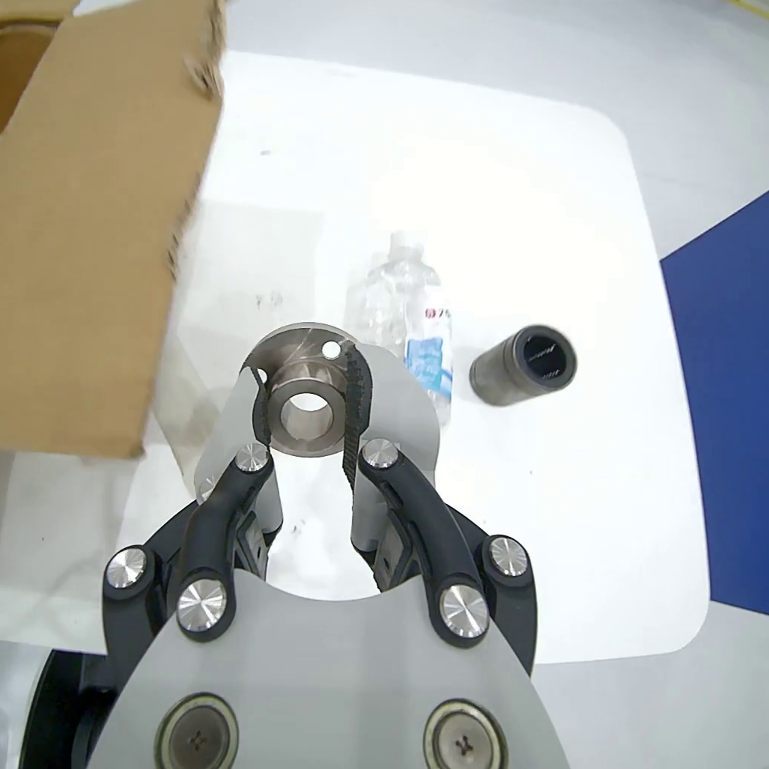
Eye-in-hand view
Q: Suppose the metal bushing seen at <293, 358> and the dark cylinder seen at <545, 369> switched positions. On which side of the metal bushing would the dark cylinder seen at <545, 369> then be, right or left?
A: left
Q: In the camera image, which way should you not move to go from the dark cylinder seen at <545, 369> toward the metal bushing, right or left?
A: right
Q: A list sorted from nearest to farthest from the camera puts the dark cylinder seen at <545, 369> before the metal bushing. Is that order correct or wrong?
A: wrong
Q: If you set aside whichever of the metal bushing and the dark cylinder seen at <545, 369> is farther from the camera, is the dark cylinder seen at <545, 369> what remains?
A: no
